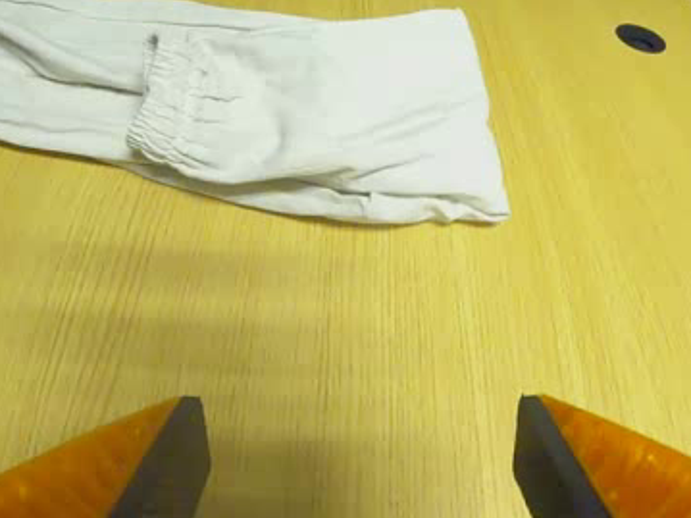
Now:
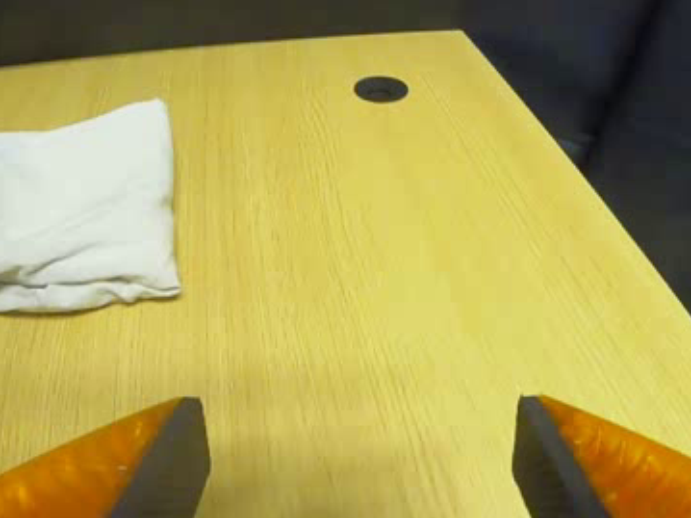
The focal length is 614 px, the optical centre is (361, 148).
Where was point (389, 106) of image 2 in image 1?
[652, 58]
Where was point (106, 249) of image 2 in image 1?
[438, 162]
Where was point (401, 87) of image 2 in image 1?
[658, 40]
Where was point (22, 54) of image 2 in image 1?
out of view
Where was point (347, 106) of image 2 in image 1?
[613, 50]
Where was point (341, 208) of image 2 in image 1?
[638, 152]
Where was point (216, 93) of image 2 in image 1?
[486, 12]
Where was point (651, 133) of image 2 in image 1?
out of view
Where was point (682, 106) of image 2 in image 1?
out of view
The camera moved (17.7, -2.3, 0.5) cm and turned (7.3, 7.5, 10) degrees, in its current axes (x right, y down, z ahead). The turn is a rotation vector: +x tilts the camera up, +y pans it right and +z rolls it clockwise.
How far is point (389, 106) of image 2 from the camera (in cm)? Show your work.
Match in image 1: (652, 58)
Lens distortion: too large to triangulate
Estimated depth: about 59.9 cm
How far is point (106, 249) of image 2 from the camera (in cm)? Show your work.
Match in image 1: (438, 162)
Lens distortion: too large to triangulate
Estimated depth: about 38.4 cm
